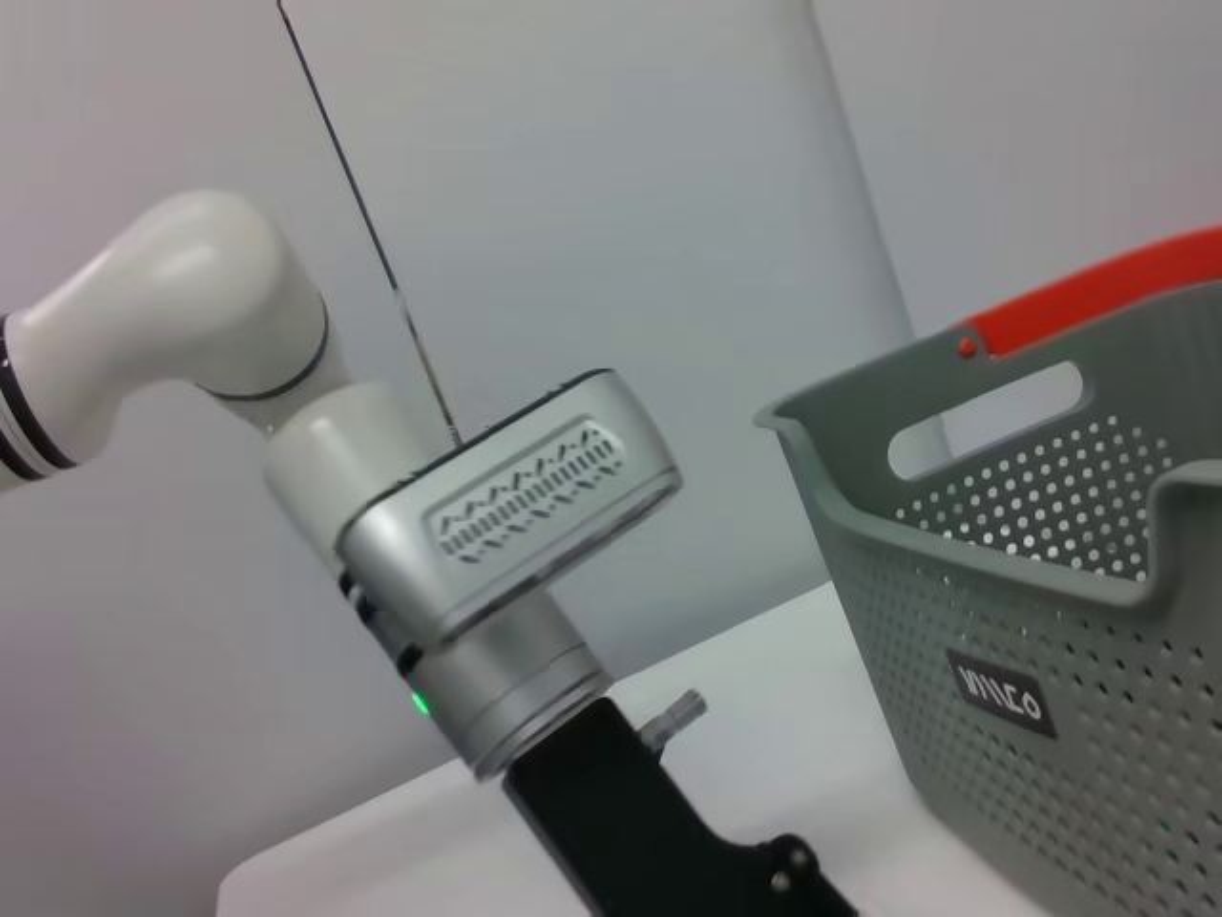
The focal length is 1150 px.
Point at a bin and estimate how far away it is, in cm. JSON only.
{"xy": [1070, 574], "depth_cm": 32.1}
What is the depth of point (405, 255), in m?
0.813
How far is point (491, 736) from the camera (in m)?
0.395
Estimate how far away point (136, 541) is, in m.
0.771
